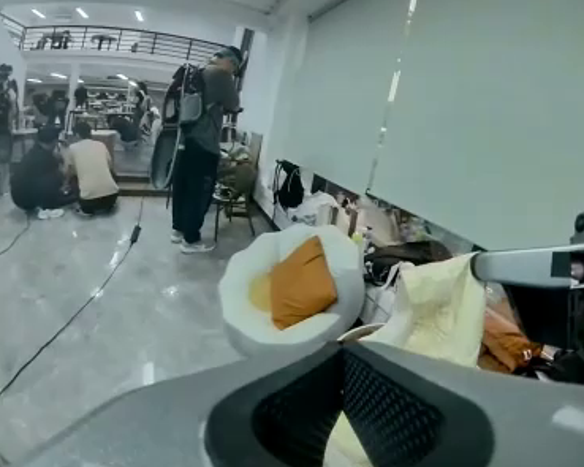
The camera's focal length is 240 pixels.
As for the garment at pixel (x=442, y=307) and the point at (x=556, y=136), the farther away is the point at (x=556, y=136).
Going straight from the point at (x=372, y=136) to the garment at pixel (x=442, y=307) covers 1.58 meters.
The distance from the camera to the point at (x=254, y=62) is 3.67 meters.
